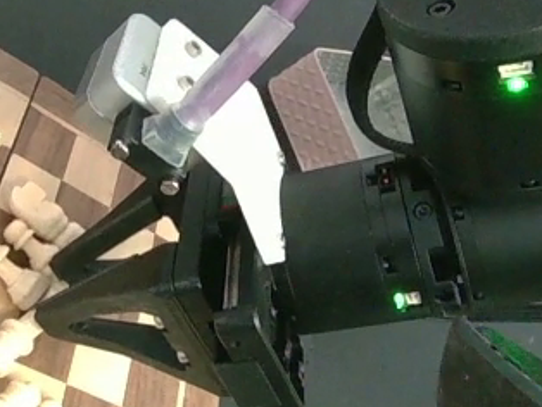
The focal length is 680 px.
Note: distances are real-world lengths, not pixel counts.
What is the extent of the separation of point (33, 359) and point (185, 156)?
0.455ft

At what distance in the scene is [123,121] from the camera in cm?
18.1

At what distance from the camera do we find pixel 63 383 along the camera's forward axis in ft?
0.93

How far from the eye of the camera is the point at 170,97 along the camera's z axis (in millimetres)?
184

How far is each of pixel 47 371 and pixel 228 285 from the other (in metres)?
0.11

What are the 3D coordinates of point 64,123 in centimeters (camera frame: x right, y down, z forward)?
(-10.7, -4.1, 33.9)

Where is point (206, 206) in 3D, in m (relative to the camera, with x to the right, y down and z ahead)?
(-0.022, 0.001, 0.229)

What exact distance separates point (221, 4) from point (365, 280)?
37.9cm

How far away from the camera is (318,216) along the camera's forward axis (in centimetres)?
22.7

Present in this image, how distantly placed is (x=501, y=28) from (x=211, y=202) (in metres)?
0.11

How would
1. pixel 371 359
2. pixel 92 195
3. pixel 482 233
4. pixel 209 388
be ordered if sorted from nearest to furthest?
pixel 482 233, pixel 209 388, pixel 92 195, pixel 371 359

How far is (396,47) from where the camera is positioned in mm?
172

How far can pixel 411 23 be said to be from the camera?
0.16 metres

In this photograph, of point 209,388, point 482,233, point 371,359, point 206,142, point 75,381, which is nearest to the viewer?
point 206,142

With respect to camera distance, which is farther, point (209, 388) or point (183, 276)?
point (209, 388)

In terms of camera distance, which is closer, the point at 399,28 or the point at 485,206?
the point at 399,28

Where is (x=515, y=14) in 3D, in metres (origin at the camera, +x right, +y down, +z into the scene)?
(0.054, -0.042, 0.155)

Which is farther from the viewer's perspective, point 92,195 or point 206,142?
point 92,195

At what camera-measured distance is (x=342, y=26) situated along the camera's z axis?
69.8 cm

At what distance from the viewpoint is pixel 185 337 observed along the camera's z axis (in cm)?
22.8

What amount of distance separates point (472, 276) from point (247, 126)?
8.2 cm

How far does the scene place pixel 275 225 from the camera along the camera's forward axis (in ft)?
0.74

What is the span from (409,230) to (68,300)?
123 millimetres
